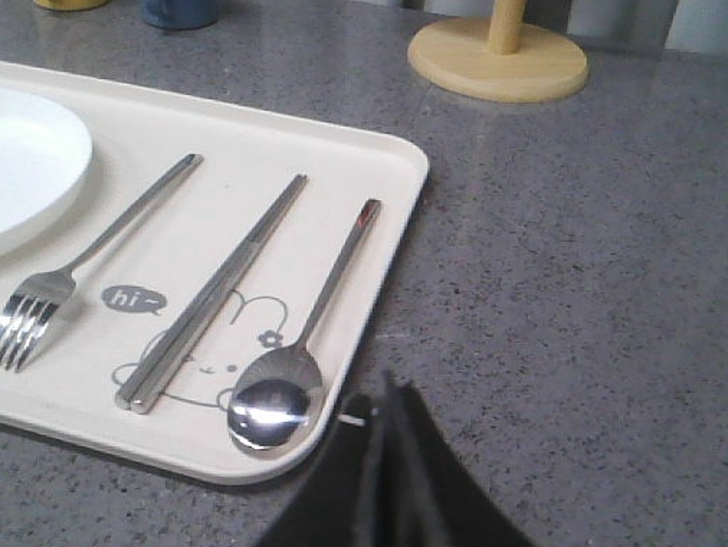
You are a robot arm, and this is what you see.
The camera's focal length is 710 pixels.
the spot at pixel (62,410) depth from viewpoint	29.0 cm
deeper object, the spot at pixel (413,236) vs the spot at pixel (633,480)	The spot at pixel (413,236)
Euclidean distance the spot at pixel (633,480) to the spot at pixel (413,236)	17.2 cm
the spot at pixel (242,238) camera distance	38.4 cm
